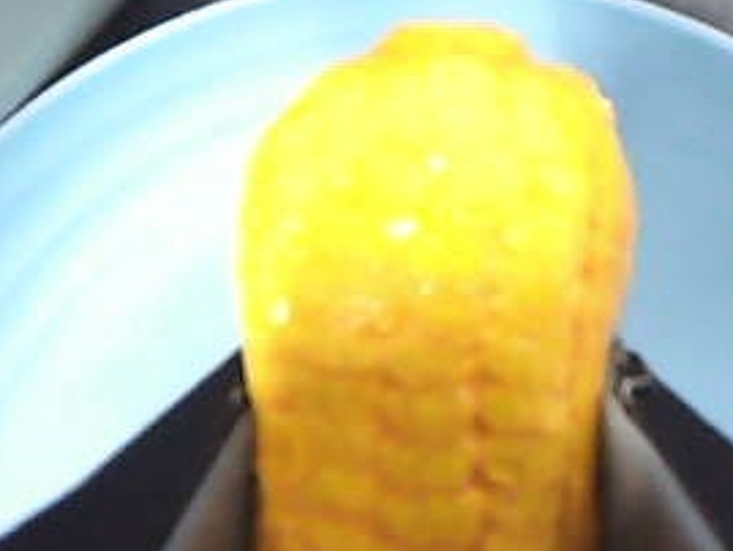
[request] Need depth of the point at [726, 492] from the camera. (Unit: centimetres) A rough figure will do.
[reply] The camera is 10 cm from the point at [726, 492].
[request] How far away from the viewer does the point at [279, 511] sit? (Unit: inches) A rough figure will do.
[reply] Estimated at 4 in.
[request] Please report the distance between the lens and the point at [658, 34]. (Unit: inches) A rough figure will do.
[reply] Maybe 7 in.
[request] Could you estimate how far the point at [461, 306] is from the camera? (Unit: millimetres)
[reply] Roughly 104 mm from the viewpoint.
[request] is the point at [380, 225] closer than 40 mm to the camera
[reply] no
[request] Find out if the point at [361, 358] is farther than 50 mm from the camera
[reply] yes
